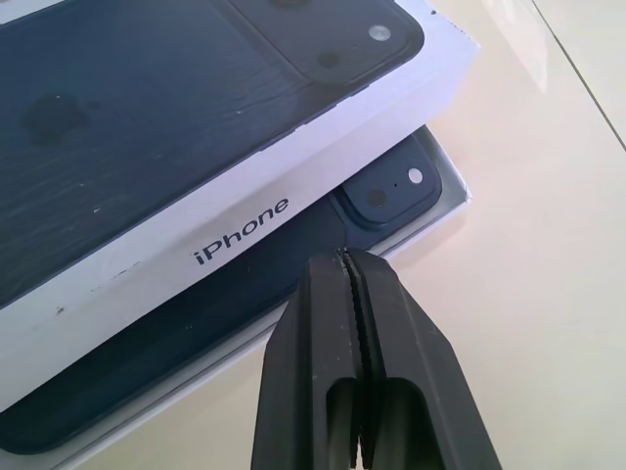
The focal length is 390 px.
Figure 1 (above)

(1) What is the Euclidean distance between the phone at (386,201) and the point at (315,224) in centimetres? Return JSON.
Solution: {"result_cm": 3}
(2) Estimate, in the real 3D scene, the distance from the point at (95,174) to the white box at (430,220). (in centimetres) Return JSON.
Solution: {"result_cm": 12}
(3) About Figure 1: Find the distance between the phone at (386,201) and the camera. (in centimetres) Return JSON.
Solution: {"result_cm": 15}
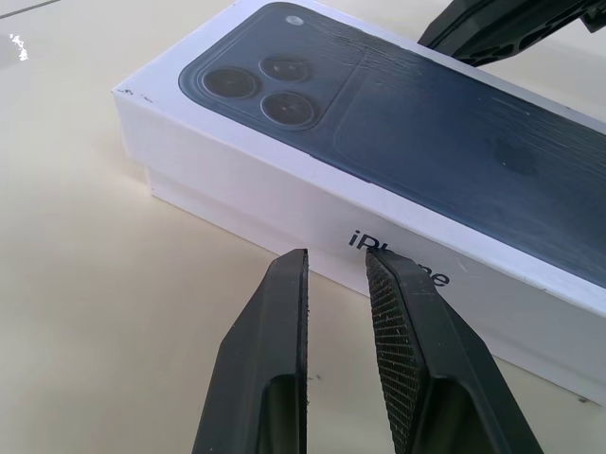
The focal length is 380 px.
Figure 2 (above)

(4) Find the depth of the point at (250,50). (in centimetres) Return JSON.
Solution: {"result_cm": 12}
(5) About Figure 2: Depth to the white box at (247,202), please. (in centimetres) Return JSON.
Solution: {"result_cm": 11}
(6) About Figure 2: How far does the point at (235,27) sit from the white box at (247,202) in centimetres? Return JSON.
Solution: {"result_cm": 6}
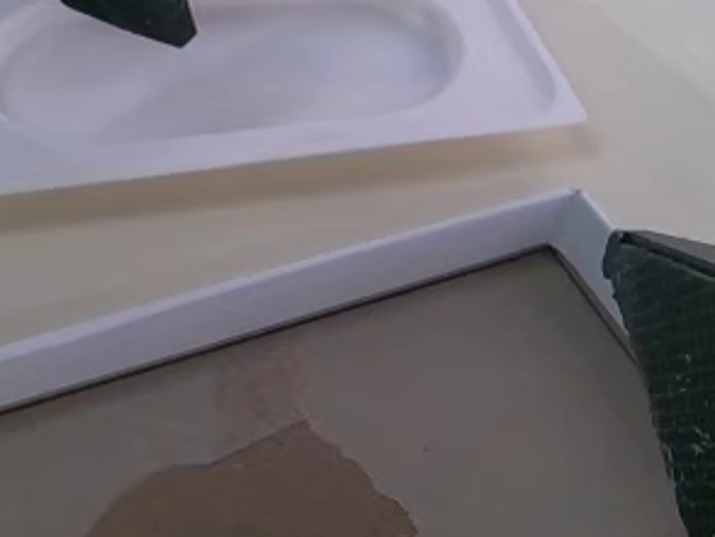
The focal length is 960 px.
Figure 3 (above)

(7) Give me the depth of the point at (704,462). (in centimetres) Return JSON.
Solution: {"result_cm": 9}
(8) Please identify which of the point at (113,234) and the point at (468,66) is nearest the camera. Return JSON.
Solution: {"result": "point at (113,234)"}
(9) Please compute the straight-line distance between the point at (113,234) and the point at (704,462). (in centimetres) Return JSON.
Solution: {"result_cm": 16}
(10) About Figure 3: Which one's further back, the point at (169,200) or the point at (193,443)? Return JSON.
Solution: {"result": "point at (169,200)"}
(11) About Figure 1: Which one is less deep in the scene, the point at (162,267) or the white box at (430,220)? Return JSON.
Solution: {"result": "point at (162,267)"}
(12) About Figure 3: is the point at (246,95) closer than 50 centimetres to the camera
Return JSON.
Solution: {"result": true}
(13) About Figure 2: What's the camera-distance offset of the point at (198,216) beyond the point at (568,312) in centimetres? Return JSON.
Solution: {"result_cm": 4}
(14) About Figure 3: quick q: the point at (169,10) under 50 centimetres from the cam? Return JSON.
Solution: {"result": true}
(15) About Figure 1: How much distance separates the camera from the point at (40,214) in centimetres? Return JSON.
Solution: {"result_cm": 8}
